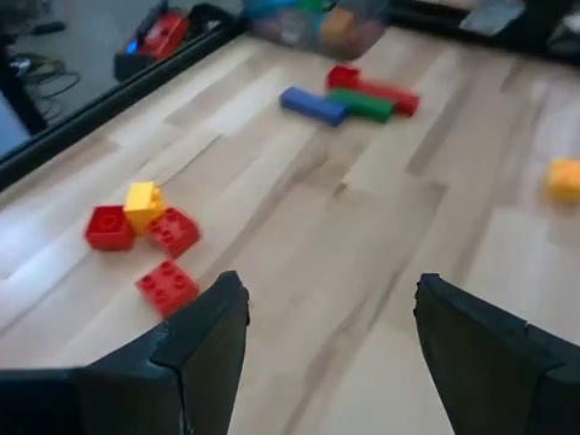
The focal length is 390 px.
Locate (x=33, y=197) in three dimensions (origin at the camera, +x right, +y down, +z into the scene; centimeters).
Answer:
(-24.2, -1.9, 37.1)

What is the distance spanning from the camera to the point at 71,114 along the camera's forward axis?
0.425 m

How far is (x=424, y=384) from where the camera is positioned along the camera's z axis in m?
0.245

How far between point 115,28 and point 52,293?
2.746 metres

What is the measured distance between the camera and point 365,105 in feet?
1.383

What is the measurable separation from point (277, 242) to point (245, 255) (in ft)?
0.093

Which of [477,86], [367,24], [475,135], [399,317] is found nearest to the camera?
[399,317]

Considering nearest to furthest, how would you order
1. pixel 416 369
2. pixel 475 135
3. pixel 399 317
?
1. pixel 416 369
2. pixel 399 317
3. pixel 475 135

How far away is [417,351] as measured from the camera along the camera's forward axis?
0.260 m

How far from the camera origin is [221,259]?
1.040ft

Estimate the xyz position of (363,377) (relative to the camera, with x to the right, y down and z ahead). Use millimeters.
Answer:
(47, 104, 251)

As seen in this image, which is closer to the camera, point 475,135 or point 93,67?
point 475,135

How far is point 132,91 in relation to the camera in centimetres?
46.1

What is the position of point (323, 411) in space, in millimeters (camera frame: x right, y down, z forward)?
(20, 119, 238)

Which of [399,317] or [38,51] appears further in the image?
[38,51]

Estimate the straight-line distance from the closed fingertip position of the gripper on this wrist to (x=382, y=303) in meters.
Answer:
0.189

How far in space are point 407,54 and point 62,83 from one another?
218.3 centimetres

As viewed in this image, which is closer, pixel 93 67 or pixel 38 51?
pixel 93 67

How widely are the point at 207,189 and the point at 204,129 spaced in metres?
0.093

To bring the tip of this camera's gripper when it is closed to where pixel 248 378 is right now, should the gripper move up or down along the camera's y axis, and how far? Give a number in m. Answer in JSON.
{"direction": "down", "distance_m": 0.085}

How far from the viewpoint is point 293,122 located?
16.98 inches

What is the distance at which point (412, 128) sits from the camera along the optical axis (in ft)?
1.359

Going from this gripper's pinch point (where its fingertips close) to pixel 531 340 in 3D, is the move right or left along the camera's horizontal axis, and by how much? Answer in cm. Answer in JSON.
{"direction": "right", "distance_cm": 3.0}

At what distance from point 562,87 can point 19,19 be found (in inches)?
129.50

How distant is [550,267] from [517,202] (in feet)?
0.226

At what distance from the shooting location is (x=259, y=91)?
47.4 centimetres

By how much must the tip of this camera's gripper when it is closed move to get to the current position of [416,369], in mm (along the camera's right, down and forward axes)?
(70, 79, 143)
